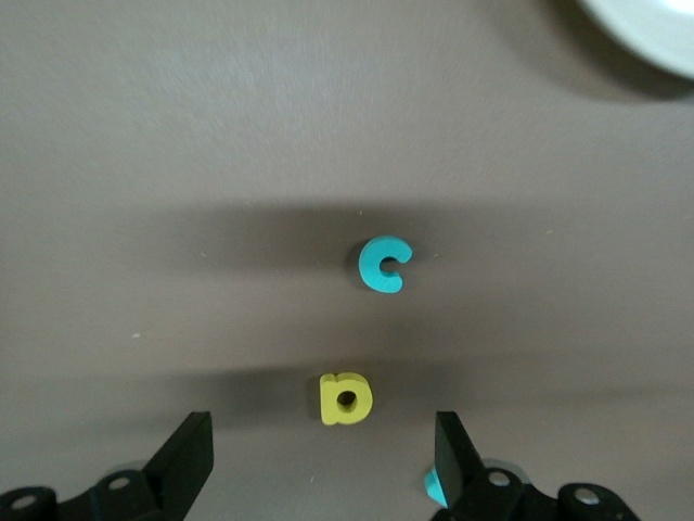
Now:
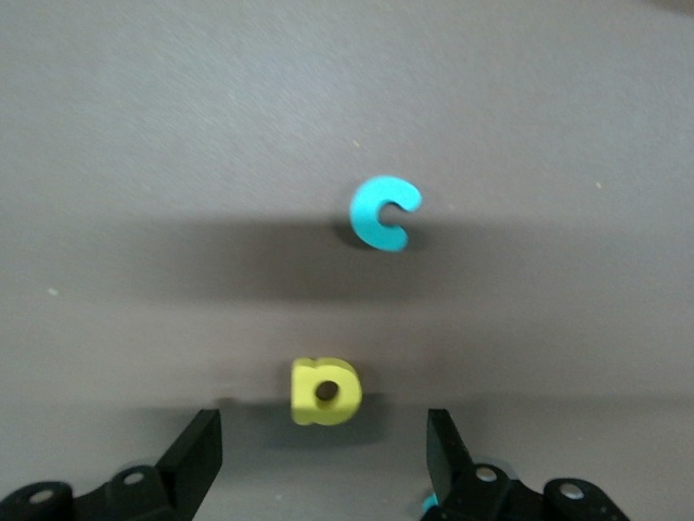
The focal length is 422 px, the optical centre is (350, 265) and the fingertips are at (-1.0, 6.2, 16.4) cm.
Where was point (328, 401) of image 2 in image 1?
[347, 405]
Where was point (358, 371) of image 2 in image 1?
[369, 381]
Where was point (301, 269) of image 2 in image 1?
[323, 308]
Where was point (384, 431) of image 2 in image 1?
[391, 416]
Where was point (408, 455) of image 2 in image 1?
[412, 435]
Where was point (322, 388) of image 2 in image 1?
[342, 395]
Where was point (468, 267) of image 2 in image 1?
[451, 300]
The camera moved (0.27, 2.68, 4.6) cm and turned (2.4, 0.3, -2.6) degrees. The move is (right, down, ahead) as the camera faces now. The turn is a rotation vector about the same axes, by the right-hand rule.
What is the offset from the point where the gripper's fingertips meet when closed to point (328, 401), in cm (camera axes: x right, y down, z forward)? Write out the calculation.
In image 1: (347, 405)
Lens distortion: small
Without the rotation = (347, 405) rotated by (-2.4, -0.3, 2.6) degrees = (338, 425)
Parallax in y = 425 - 401 = 24 px
Pixels from centre = 425 - 265 = 160 px
Depth = (focal length * move down - pixels from centre * move ahead) / parallax = (422 * 2.68 - 160 * 4.6) / 24 = (1130.96 - 736) / 24 = 394.96 / 24 = 16.5 cm
Right of the camera = (x - centre x) * depth / focal length = (328 - 350) * 16.5 / 422 = -0.9 cm
Down from the camera = (y - centre y) * depth / focal length = (401 - 265) * 16.5 / 422 = 5.3 cm
From the fingertips = (right, down, depth) - fingertips = (-0.9, 5.3, 16.5) - (-1.0, 6.2, 16.4) = (0.1, -0.9, 0.1) cm
Between the fingers? yes
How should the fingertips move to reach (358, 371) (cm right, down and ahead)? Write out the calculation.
In image 1: (369, 381)
Lens distortion: small
Without the rotation = (369, 381) rotated by (-2.4, -0.3, 2.6) degrees = (361, 401)
Parallax in y = 401 - 371 = 30 px
Pixels from centre = 401 - 265 = 136 px
Depth = (focal length * move down - pixels from centre * move ahead) / parallax = (422 * 2.68 - 136 * 4.6) / 30 = (1130.96 - 625.6) / 30 = 505.36 / 30 = 16.8 cm
Right of the camera = (x - centre x) * depth / focal length = (358 - 350) * 16.8 / 422 = 0.3 cm
Down from the camera = (y - centre y) * depth / focal length = (371 - 265) * 16.8 / 422 = 4.2 cm
From the fingertips = (right, down, depth) - fingertips = (0.3, 4.2, 16.8) - (-1.0, 6.2, 16.4) = (1.3, -2.0, 0.4) cm
Between the fingers? no
